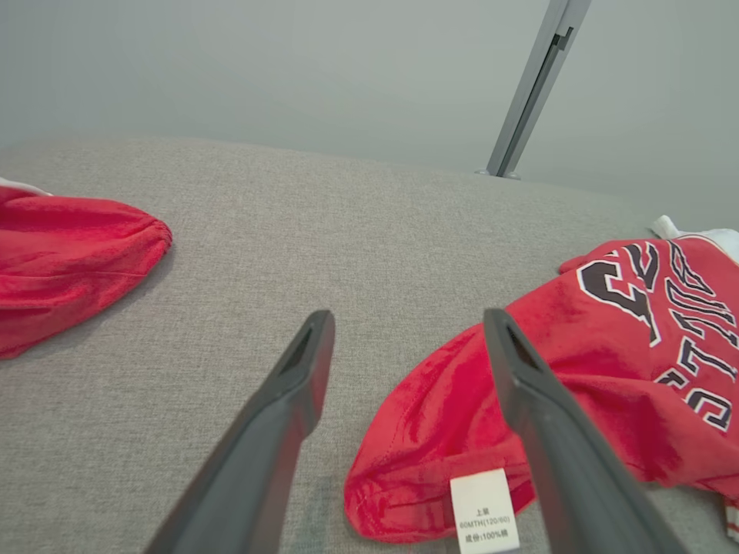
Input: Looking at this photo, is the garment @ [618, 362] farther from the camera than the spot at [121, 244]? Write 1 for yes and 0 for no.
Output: 0
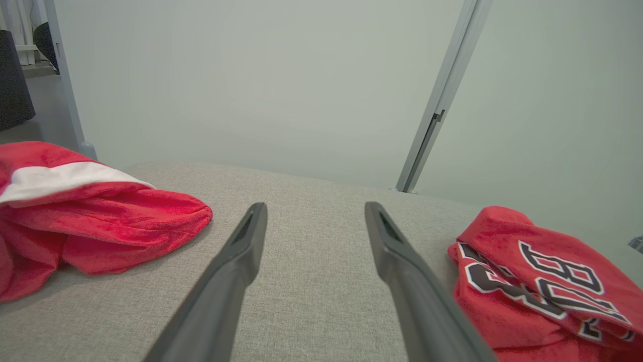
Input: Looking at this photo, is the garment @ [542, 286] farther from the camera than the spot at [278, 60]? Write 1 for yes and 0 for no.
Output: 0
